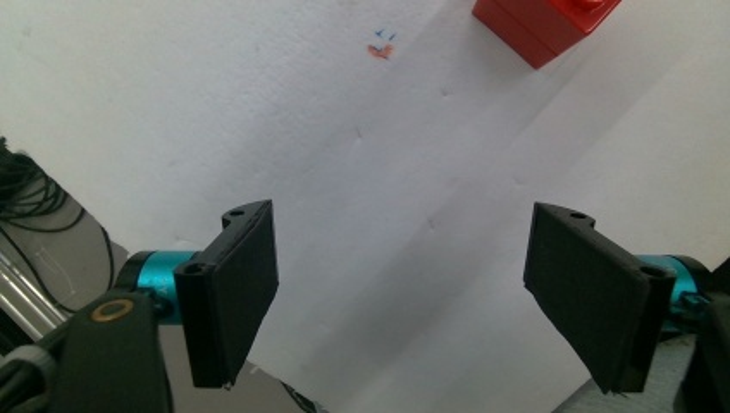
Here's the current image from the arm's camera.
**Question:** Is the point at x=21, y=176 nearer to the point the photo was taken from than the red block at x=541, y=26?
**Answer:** no

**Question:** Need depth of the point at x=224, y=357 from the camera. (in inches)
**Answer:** 2.7 inches

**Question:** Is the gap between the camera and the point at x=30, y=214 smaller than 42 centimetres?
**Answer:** yes

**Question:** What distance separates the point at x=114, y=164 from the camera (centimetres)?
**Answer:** 15.5 centimetres

